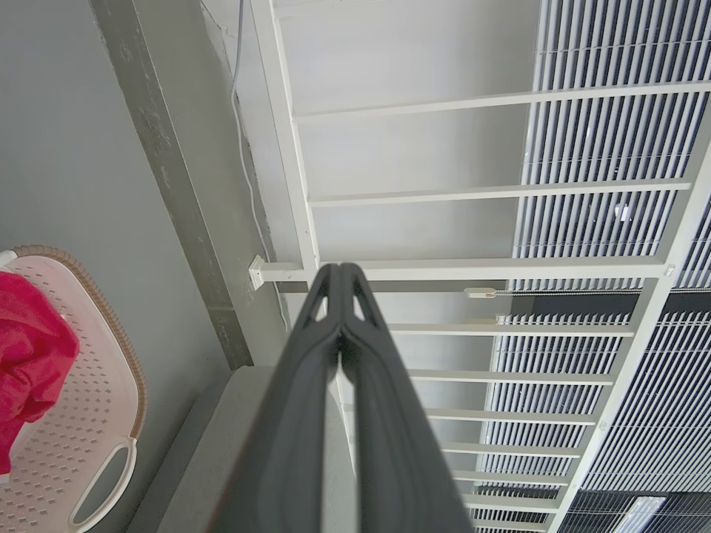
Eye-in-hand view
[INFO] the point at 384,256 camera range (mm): 1172
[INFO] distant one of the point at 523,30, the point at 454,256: point at 454,256
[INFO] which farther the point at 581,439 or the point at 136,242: point at 581,439
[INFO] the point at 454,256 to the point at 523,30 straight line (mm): 608
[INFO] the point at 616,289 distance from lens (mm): 990
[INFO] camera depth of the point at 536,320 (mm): 1060
